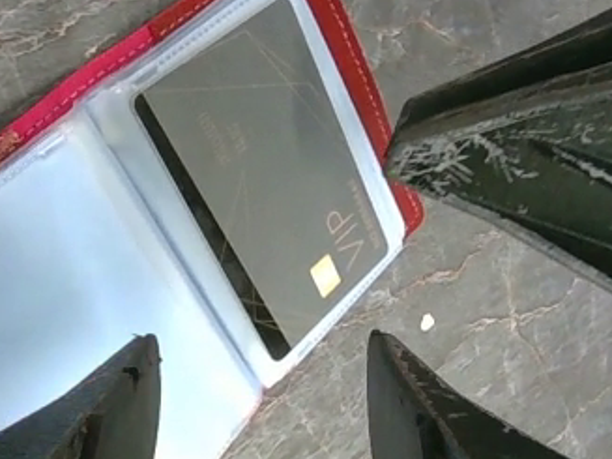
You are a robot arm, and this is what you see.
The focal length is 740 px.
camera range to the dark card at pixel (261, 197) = 7.7 inches
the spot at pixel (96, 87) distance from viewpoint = 6.6 inches
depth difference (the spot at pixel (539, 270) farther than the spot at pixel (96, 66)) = 5.7 inches
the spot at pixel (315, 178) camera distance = 8.3 inches
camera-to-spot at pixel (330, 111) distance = 8.3 inches
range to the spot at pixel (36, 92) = 6.4 inches
